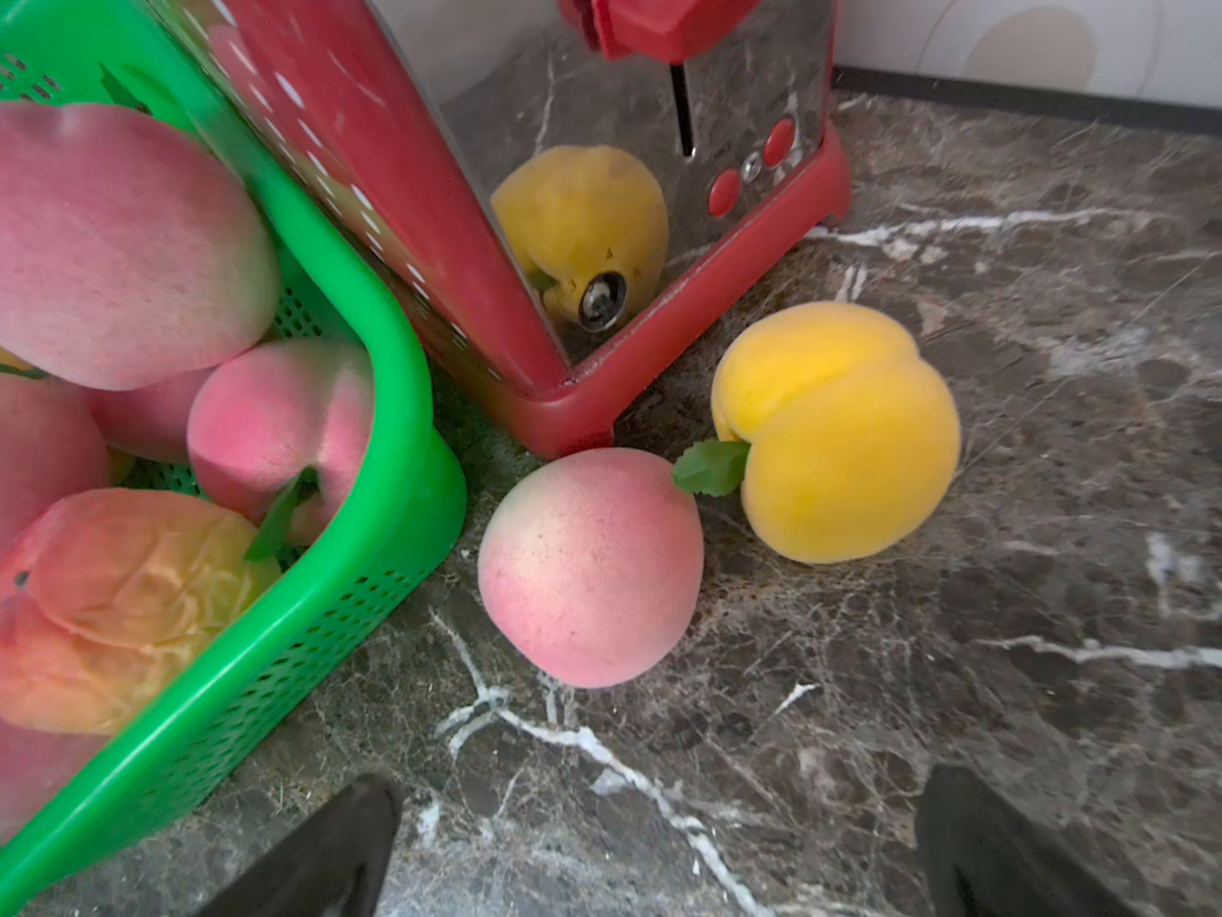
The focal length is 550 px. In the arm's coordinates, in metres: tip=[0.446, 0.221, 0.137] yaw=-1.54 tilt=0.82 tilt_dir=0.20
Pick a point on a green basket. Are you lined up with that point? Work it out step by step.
Green basket: at (341, 294)
Spot straight below the gripper: (720, 741)
Gap right in the image ≈ -0.107 m
Gap up in the image ≈ 0.126 m
Image right, in the arm's axes = (cos(yaw), sin(yaw)) = (cos(-1.54), sin(-1.54)) = (0.031, -1.000)
Image up, in the arm's axes = (-sin(yaw), cos(yaw)) = (1.000, 0.031)
Move = gap right × image right + gap up × image up = -0.107 × (0.031, -1.000) + 0.126 × (1.000, 0.031) = (0.123, 0.111) m
Goal = tip + move = (0.446, 0.221) + (0.123, 0.111) = (0.569, 0.332) m
Length of the move = √(0.123² + 0.111²) = 0.166 m
Lined up (within 0.02 m)? 0.166 ≥ 0.02, so no
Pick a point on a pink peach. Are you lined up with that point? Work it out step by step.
Pink peach: at (281, 413)
Spot straight below the gripper: (720, 741)
Gap right in the image ≈ -0.142 m
Gap up in the image ≈ 0.100 m
Image right, in the arm's axes = (cos(yaw), sin(yaw)) = (cos(-1.54), sin(-1.54)) = (0.031, -1.000)
Image up, in the arm's axes = (-sin(yaw), cos(yaw)) = (1.000, 0.031)
Move = gap right × image right + gap up × image up = -0.142 × (0.031, -1.000) + 0.100 × (1.000, 0.031) = (0.096, 0.145) m
Goal = tip + move = (0.446, 0.221) + (0.096, 0.145) = (0.542, 0.366) m
Length of the move = √(0.096² + 0.145²) = 0.174 m
Lined up (within 0.02 m)? 0.174 ≥ 0.02, so no
